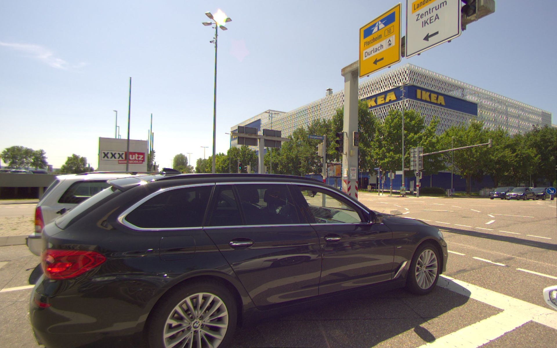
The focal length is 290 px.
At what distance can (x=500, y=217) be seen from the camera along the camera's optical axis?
11.0 m

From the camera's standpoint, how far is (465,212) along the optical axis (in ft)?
42.6

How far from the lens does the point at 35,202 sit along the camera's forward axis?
408 centimetres

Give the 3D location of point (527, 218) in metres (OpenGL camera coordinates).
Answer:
(9.57, -1.57, -11.09)

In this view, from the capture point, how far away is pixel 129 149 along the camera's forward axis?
3346 cm

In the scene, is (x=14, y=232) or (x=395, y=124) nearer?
(x=14, y=232)

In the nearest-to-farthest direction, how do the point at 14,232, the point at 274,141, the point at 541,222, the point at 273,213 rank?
the point at 273,213 < the point at 14,232 < the point at 541,222 < the point at 274,141

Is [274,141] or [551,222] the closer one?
[551,222]

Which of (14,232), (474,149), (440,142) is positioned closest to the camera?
(14,232)

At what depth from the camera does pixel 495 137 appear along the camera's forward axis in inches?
1927

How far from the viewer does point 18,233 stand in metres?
6.07

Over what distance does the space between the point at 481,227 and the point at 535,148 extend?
78.9 meters

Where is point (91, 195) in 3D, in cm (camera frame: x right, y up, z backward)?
(-144, -14, -218)

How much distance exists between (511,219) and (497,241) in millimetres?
5412

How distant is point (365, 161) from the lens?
56.9 meters

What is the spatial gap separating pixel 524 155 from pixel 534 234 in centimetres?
6221

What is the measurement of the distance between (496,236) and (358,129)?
58.2 m

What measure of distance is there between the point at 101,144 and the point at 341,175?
31.0 metres

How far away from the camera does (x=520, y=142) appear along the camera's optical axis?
208 ft

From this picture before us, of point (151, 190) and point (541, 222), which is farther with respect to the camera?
point (541, 222)

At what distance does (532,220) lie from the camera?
1040 centimetres

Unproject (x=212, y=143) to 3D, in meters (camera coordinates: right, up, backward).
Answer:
(-5.50, 2.53, -23.21)

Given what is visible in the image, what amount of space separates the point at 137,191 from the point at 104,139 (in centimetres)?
3585
